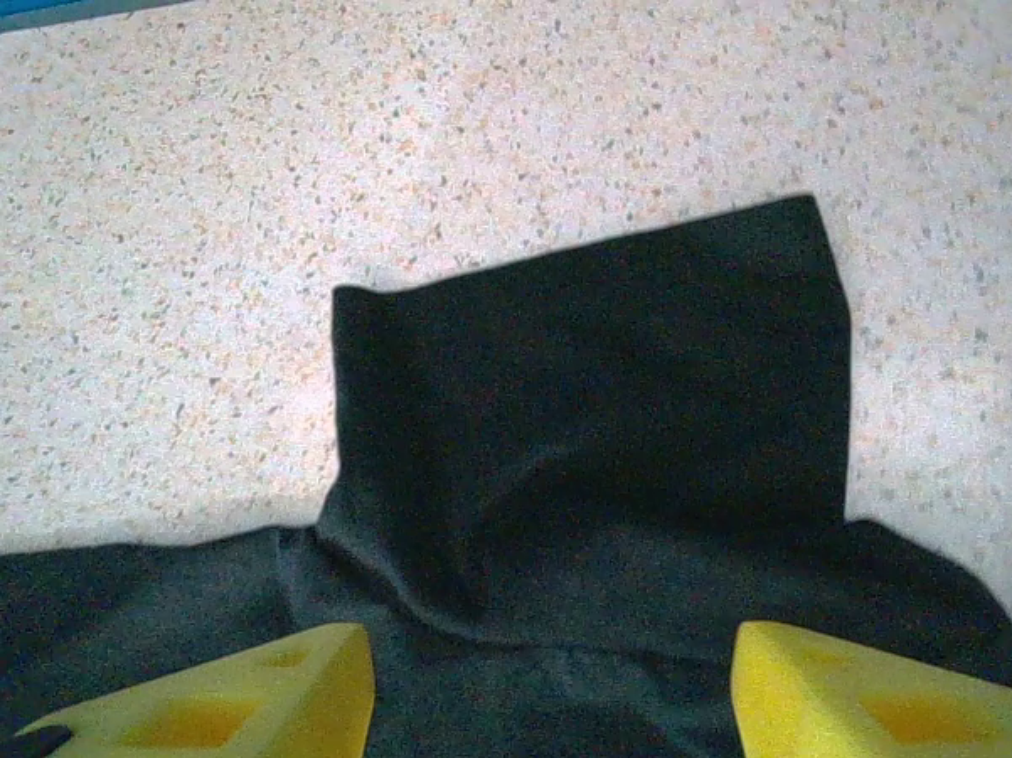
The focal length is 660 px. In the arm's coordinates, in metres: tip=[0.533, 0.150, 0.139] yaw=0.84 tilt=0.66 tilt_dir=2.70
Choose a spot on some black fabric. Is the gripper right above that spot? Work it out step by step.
Black fabric: pixel (593, 437)
Going straight down, the gripper lands at: (626, 586)
Gap right in the image ≈ -0.010 m
Gap up in the image ≈ 0.046 m
Image right, in the arm's axes = (cos(yaw), sin(yaw)) = (cos(0.84), sin(0.84)) = (0.667, 0.745)
Image up, in the arm's axes = (-sin(yaw), cos(yaw)) = (-0.745, 0.667)
Move = gap right × image right + gap up × image up = -0.010 × (0.667, 0.745) + 0.046 × (-0.745, 0.667) = (-0.041, 0.023) m
New position = tip + move = (0.533, 0.150) + (-0.041, 0.023) = (0.492, 0.173) m
Distance to move = √((-0.041)² + 0.023²) = 0.047 m
Lined up (within 0.02 m)? 0.047 ≥ 0.02, so no
